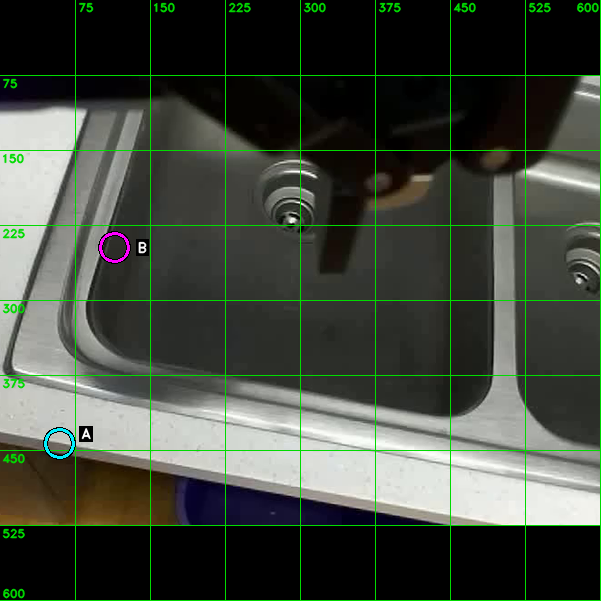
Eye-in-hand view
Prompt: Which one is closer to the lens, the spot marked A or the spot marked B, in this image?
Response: The spot marked A.

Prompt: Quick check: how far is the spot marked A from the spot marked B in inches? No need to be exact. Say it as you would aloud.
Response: Eight inches.

